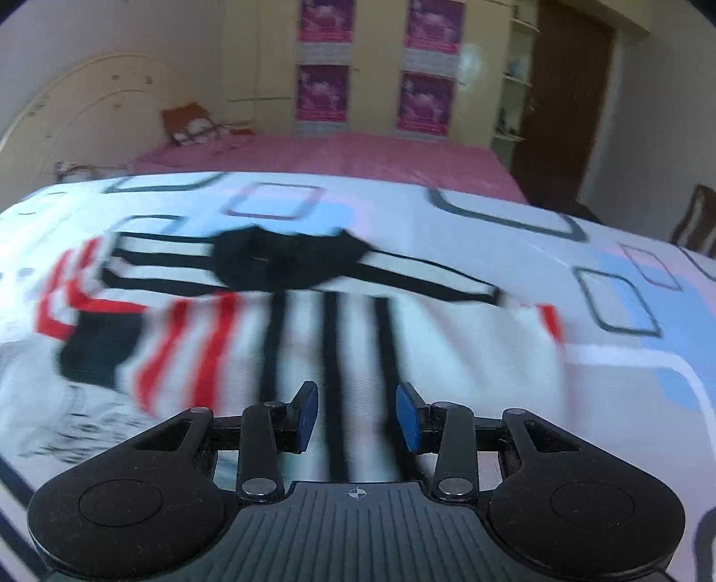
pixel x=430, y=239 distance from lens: 13.2 inches
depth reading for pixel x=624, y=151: 76.2 inches
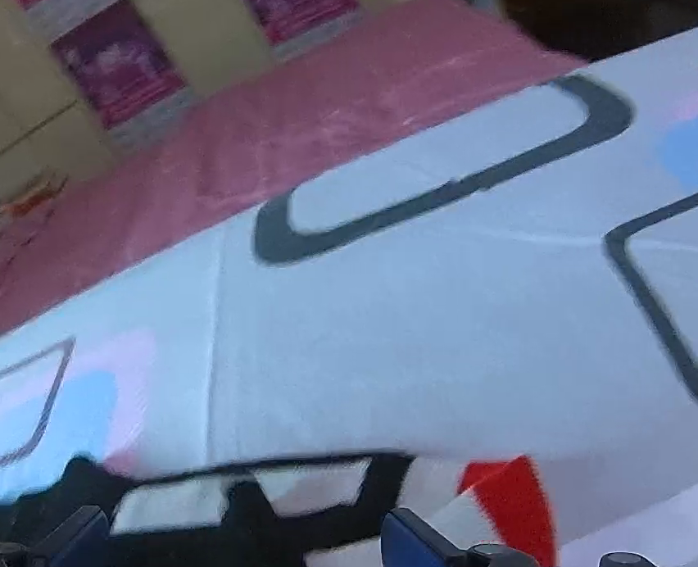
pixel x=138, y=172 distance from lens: 65.2 inches
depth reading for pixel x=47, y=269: 54.7 inches
